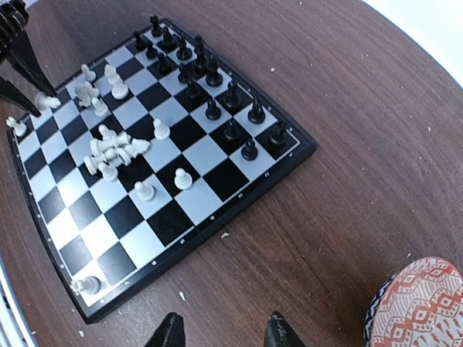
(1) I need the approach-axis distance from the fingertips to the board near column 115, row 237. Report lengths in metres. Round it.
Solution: Close to 0.12 metres.
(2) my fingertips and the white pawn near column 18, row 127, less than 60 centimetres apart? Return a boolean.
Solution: true
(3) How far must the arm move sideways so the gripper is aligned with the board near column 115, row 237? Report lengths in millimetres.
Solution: I'd say 98 millimetres left.
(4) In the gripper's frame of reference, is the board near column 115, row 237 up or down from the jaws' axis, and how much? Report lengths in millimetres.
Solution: Move 49 millimetres down.
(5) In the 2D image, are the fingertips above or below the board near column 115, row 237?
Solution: In the 2D image, the fingertips are below the board near column 115, row 237.
